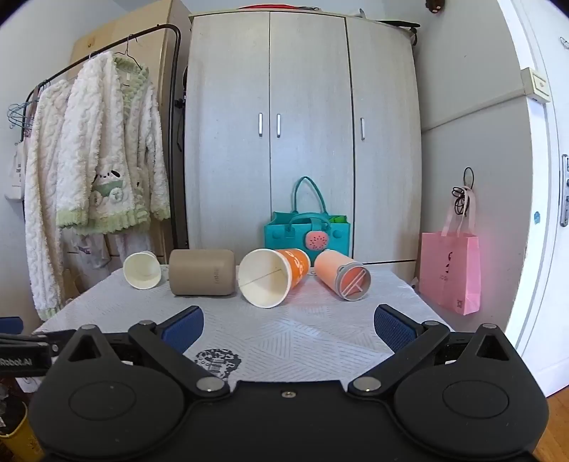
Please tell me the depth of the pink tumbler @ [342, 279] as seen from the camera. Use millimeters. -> ~393 millimeters
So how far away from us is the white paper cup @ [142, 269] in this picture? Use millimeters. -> ~440 millimeters
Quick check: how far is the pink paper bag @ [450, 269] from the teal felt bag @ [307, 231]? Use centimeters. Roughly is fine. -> ~54 centimeters
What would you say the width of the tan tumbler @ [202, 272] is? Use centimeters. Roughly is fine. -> ~7 centimeters
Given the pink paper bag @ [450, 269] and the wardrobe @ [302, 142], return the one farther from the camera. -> the wardrobe
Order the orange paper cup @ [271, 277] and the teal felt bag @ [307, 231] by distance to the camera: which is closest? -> the orange paper cup
